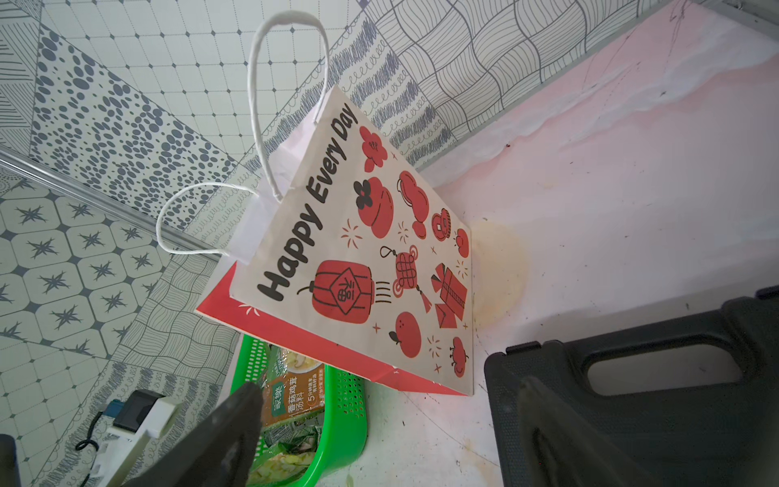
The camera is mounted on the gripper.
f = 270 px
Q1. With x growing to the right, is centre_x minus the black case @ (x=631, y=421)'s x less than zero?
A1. yes

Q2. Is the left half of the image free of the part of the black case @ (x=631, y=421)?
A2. yes

